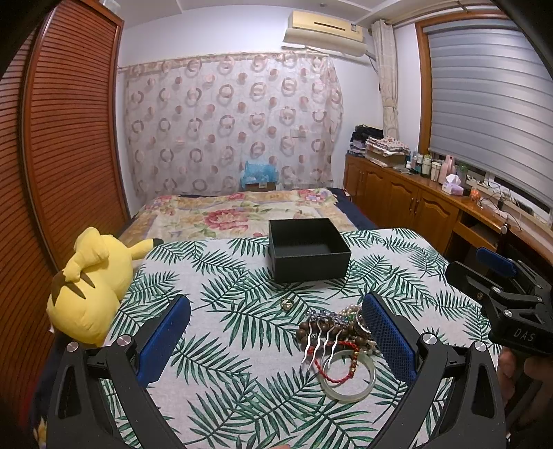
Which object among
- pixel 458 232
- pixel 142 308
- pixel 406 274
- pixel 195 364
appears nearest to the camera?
pixel 195 364

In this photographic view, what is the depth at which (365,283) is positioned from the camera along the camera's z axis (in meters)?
0.350

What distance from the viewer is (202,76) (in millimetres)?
1560

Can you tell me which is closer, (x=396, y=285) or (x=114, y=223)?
(x=396, y=285)

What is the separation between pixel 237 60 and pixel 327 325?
90.29 inches

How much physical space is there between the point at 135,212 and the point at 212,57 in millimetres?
1899

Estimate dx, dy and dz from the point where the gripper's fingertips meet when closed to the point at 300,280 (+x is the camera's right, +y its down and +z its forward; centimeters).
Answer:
(4.2, 4.2, 22.3)

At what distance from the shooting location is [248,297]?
325 mm

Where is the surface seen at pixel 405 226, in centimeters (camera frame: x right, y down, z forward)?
(100.8, -6.6, 143.4)

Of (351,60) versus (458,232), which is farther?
(351,60)

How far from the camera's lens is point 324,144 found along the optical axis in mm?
2100

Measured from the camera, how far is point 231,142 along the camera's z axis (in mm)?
1968

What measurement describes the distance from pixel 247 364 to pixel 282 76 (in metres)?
2.308

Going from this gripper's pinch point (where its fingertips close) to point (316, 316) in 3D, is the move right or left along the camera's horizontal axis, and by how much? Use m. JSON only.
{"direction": "right", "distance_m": 0.055}

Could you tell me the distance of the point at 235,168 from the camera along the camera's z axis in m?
2.105

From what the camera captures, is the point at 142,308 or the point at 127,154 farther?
the point at 127,154

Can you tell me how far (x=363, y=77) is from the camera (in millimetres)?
1770

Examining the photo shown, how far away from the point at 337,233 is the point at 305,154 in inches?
76.93

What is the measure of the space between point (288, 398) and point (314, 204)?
4.397 feet

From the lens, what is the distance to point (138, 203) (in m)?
2.036

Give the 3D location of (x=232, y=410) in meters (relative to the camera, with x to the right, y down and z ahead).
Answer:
(-0.048, 0.192, 0.170)

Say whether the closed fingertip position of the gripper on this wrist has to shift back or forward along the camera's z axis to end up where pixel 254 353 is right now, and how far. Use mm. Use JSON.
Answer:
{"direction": "forward", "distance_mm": 109}

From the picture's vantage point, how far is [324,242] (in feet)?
1.475

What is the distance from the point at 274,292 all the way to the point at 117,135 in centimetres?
242.1

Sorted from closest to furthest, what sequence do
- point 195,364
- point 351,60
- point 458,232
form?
point 195,364, point 458,232, point 351,60

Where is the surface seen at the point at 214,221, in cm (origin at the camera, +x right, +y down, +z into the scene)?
(-35.5, -7.9, 119.3)

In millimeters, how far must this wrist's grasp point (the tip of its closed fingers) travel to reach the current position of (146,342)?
83
